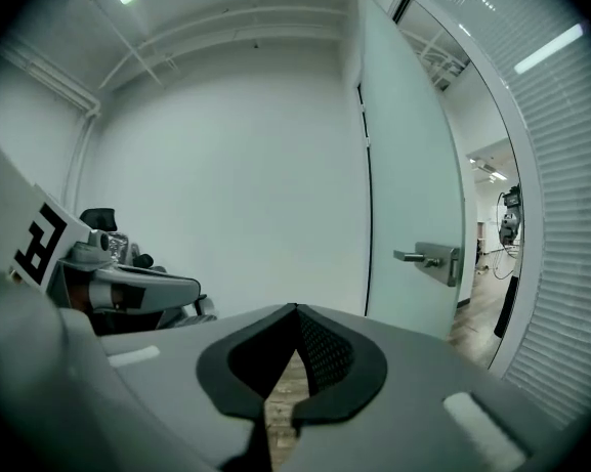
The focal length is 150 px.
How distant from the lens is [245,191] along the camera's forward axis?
3.613ft

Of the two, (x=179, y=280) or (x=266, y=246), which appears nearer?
(x=179, y=280)

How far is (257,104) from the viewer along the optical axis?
1086 millimetres

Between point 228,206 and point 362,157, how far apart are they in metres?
1.07

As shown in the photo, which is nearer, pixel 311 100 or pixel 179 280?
pixel 179 280

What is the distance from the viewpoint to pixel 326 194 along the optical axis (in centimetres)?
109.9

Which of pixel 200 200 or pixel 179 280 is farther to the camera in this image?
pixel 200 200

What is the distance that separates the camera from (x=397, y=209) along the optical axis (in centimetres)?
71.8

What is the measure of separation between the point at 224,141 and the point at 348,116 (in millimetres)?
1073

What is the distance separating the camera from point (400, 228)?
70.2 cm

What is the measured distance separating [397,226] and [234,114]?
152.4cm

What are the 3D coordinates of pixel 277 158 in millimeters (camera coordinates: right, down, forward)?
(-143, -593, 1097)

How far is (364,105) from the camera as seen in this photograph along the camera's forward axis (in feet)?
3.03

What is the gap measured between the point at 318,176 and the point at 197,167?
0.99 m

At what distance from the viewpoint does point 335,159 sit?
1.09 metres

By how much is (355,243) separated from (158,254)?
1.66 meters

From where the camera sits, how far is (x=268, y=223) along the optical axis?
3.632 ft

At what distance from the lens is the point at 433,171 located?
461 millimetres

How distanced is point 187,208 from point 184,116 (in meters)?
0.95

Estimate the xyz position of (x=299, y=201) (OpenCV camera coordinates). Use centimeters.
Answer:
(2.9, -25.3, 110.4)

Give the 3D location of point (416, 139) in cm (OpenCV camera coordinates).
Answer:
(54.8, -43.6, 52.1)
